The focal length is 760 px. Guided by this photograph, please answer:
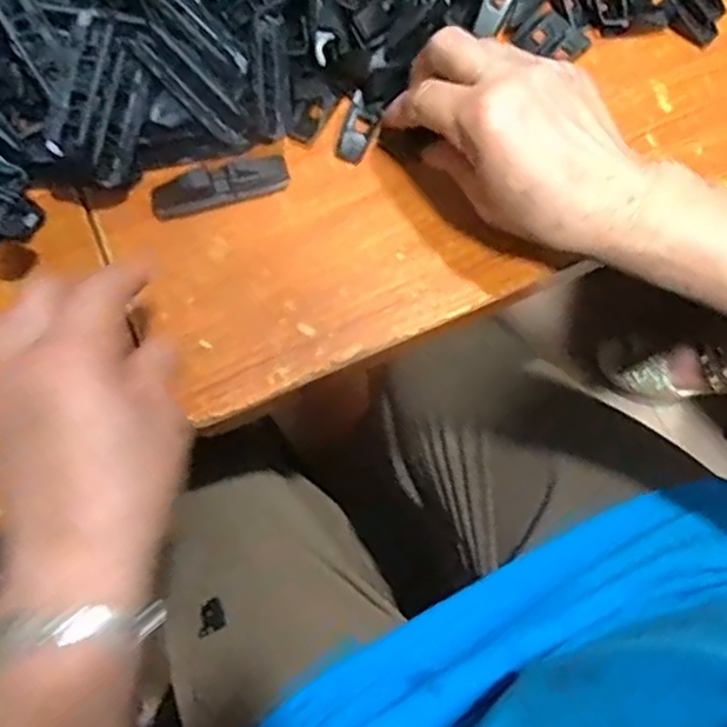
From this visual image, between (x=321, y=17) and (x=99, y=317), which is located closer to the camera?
(x=99, y=317)

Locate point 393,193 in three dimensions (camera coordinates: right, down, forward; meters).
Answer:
(0.017, -0.097, 0.422)

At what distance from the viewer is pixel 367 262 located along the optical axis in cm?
41.6

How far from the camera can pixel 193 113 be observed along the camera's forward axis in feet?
1.309

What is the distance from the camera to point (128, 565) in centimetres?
28.5

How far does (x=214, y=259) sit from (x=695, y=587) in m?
0.336

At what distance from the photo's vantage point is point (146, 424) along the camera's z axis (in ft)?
1.008

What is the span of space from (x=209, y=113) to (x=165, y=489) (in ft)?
0.676

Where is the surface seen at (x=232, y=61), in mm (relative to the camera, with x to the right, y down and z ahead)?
(-72, -166, 408)

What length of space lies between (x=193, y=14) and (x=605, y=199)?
24.3cm

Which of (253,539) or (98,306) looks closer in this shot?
(98,306)

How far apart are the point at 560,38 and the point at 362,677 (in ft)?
1.310

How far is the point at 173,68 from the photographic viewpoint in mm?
400

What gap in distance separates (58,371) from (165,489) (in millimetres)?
61

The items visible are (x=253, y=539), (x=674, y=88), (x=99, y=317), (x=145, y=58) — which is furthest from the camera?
(x=253, y=539)

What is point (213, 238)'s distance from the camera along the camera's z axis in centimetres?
41.9

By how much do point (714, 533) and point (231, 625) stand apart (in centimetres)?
30.5

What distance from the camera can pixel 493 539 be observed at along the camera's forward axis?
0.549 m

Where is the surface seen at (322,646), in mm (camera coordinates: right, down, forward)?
(-23, 168, 470)

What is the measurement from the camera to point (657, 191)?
0.326m

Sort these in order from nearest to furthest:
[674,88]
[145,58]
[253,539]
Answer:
[145,58] → [674,88] → [253,539]

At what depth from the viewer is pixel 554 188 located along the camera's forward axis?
1.076 ft

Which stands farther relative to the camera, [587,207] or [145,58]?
[145,58]
